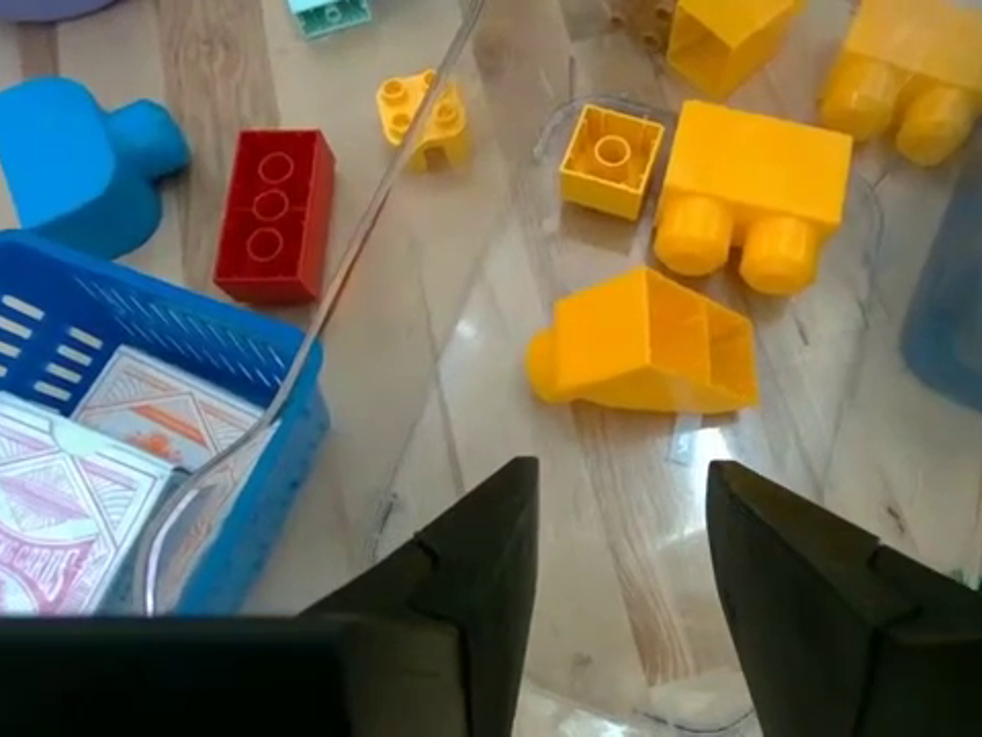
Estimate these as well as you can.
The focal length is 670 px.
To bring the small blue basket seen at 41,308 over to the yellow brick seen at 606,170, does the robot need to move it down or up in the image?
Up
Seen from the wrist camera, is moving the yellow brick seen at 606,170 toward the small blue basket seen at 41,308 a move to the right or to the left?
Left
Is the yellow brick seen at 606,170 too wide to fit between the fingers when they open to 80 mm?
Nope
